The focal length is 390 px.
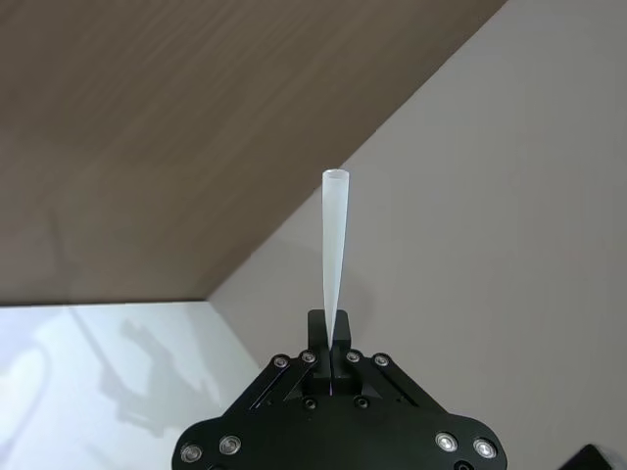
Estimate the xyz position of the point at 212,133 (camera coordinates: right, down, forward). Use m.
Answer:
(-0.114, -0.118, 0.437)

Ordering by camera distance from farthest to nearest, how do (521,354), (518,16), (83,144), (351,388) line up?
1. (518,16)
2. (521,354)
3. (83,144)
4. (351,388)

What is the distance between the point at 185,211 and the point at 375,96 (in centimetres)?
34.1

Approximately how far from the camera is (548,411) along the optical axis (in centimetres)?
51.8

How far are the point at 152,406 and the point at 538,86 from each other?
27.80 inches

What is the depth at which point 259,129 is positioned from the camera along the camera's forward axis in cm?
48.9

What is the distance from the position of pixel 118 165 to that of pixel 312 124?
280mm

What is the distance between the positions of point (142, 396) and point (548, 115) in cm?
68.5

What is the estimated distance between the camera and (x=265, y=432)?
123 millimetres

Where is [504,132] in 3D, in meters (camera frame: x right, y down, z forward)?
(0.290, -0.158, 0.580)

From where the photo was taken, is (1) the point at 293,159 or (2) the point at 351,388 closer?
(2) the point at 351,388

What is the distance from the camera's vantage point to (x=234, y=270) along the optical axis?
0.761 m

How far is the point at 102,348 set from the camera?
492 mm

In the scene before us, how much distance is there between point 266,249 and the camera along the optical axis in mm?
720

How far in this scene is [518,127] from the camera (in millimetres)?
574

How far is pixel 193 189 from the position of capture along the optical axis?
50.3 centimetres

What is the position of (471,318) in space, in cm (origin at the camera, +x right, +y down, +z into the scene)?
(23.3, 12.0, 56.2)

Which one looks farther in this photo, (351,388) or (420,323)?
(420,323)

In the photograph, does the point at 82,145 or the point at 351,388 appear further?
the point at 82,145

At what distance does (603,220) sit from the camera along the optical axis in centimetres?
51.4

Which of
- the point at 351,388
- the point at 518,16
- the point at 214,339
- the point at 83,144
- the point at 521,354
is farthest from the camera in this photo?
the point at 214,339

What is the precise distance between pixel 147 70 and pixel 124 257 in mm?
290

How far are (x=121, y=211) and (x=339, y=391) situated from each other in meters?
0.383
